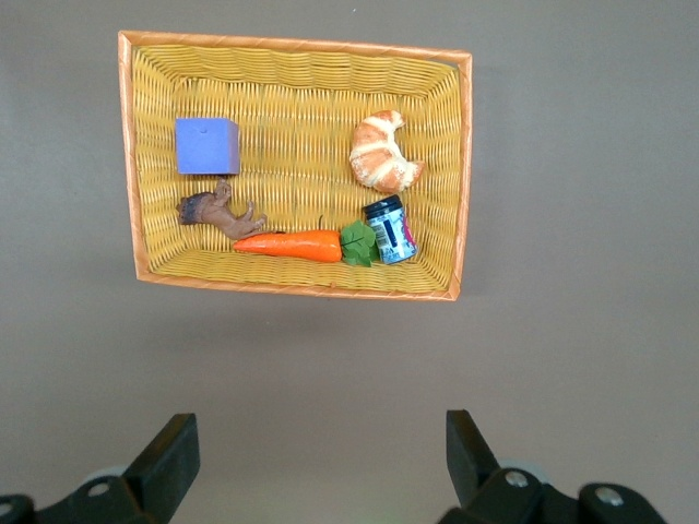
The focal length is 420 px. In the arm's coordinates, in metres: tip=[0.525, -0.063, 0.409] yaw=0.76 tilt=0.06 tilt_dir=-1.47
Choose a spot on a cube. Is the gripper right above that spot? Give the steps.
Cube: pixel (204, 141)
Spot straight below the gripper: (351, 262)
Gap right in the picture ≈ -0.166 m
Gap up in the picture ≈ 0.149 m
Picture right, in the arm's axes = (cos(yaw), sin(yaw)) = (cos(0.76), sin(0.76)) = (0.725, 0.689)
Picture up, in the arm's axes = (-sin(yaw), cos(yaw)) = (-0.689, 0.725)
Move = gap right * picture right + gap up * picture up = -0.166 * (0.725, 0.689) + 0.149 * (-0.689, 0.725) = (-0.223, -0.006) m
New position = tip + move = (0.525, -0.063) + (-0.223, -0.006) = (0.302, -0.069) m
Distance to move = sqrt((-0.223)^2 + (-0.006)^2) = 0.223 m
Lined up (within 0.02 m)? 0.223 >= 0.02, so no
